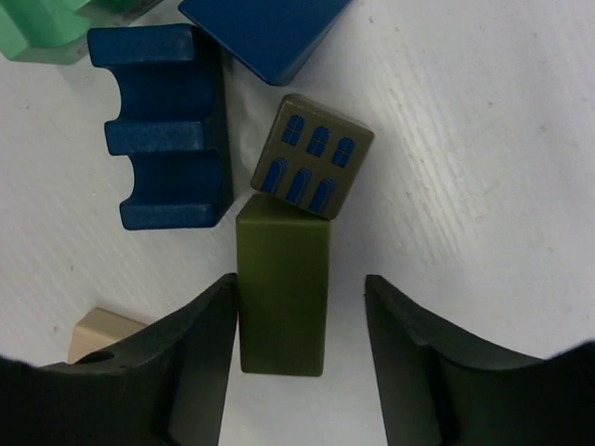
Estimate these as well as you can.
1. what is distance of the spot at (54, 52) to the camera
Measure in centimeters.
12.1 centimeters
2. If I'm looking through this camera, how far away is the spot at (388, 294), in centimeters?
11.5 centimeters
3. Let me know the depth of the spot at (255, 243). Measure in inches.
4.9 inches
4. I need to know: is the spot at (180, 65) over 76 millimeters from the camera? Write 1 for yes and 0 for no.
1
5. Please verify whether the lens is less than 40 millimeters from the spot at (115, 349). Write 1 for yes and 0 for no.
0
